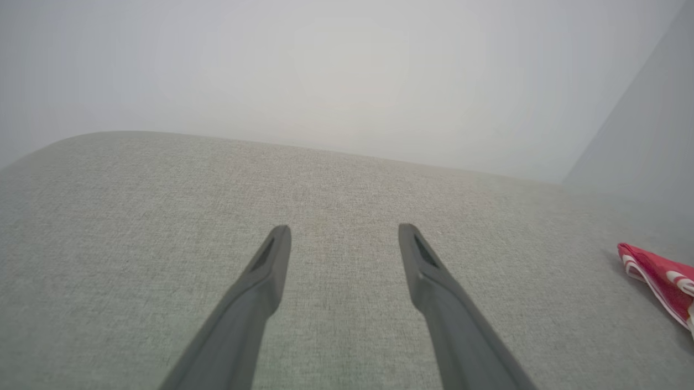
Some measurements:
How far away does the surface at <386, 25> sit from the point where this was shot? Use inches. 18.1 in
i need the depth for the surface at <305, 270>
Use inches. 7.5 in
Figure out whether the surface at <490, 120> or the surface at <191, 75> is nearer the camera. the surface at <191, 75>
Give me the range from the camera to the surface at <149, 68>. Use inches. 18.4 in
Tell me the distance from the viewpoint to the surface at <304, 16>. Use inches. 17.5 in
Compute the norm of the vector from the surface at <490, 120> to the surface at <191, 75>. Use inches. 23.1 in
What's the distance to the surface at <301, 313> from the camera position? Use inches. 6.5 in
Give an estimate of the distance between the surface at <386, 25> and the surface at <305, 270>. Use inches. 17.5 in
